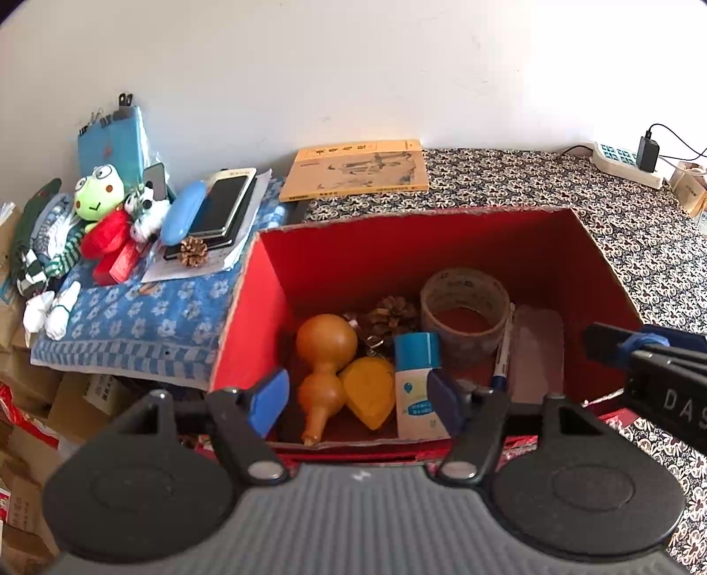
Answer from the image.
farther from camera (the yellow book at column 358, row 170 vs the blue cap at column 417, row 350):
yellow book
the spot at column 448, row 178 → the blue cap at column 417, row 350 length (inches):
14.7
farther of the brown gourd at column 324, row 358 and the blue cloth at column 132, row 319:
blue cloth
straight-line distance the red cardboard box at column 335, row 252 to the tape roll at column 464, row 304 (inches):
5.9
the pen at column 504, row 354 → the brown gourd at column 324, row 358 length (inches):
6.6
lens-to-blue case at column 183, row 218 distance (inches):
19.4
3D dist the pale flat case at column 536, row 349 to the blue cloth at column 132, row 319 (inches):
21.7
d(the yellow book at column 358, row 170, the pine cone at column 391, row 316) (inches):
13.6
